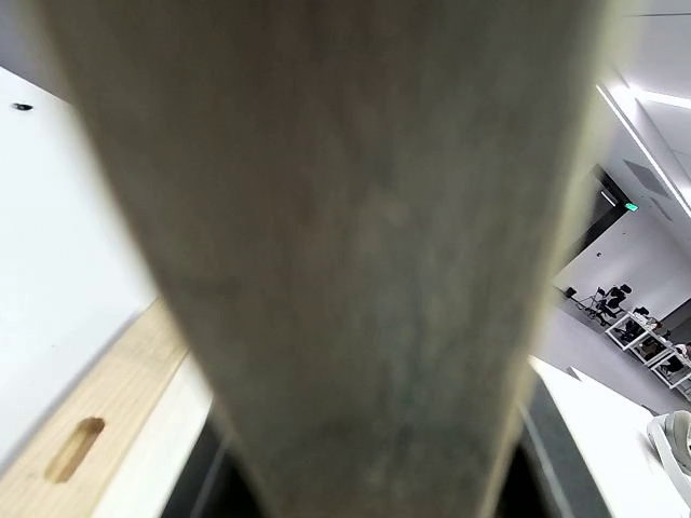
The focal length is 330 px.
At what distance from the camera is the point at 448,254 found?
4.1 centimetres

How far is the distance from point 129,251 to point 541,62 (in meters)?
0.339

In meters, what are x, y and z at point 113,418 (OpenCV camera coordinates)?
(-0.144, 0.086, 0.195)

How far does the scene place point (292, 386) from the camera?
1.88 inches

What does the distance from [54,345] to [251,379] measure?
0.234m

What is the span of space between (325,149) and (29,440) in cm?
23.0

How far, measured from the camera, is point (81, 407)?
0.189 meters

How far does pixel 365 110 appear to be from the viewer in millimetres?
36

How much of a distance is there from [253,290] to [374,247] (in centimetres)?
1.7

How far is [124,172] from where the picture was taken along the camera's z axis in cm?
3.8

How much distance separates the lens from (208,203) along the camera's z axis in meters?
0.039

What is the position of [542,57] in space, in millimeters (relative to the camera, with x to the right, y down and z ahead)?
(20, -23, 34)

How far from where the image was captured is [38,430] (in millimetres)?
170

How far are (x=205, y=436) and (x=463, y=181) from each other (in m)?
0.055

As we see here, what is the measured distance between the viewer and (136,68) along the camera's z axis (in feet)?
0.112

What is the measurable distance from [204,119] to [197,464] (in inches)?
1.92

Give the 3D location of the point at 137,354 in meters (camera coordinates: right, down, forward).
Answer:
(-0.153, 0.056, 0.231)

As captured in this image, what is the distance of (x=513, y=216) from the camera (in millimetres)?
40
